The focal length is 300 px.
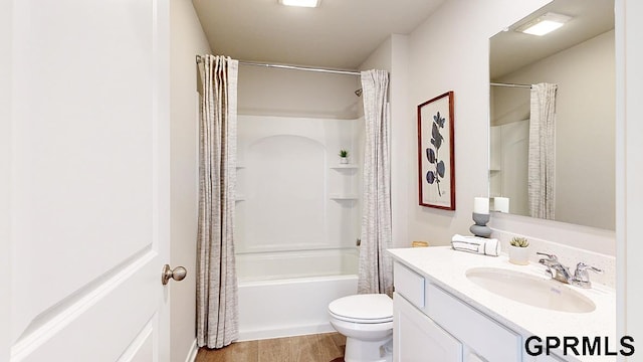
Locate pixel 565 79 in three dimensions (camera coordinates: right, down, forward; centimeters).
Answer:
(107, -44, 133)

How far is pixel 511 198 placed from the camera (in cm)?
159

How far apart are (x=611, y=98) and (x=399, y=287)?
118 cm

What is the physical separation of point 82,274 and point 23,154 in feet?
0.81

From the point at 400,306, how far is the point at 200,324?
4.93ft

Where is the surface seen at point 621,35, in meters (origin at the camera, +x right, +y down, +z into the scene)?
(0.43, -0.21, 0.44)

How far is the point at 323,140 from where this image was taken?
3.46 meters

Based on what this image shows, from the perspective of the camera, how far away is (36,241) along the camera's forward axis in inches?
17.4

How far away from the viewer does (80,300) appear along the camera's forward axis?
55cm

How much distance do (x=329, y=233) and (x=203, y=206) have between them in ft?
5.48

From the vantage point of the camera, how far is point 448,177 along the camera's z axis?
80.7 inches

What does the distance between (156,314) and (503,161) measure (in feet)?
5.65

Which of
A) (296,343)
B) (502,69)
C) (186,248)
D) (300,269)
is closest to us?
(502,69)

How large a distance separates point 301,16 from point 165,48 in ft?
5.01

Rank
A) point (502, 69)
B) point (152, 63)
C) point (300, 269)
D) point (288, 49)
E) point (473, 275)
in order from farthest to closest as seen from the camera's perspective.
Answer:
point (300, 269)
point (288, 49)
point (502, 69)
point (473, 275)
point (152, 63)

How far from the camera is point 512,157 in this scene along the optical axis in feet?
5.20

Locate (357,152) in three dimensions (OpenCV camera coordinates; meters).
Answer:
(0.40, -0.32, 3.45)

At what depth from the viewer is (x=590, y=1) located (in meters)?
1.24

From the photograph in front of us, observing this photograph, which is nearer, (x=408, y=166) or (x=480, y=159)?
(x=480, y=159)

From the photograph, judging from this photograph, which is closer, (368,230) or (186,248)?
(186,248)

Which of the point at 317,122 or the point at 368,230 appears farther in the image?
the point at 317,122

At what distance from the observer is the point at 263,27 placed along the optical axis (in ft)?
8.00

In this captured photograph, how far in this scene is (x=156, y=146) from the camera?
3.01 feet
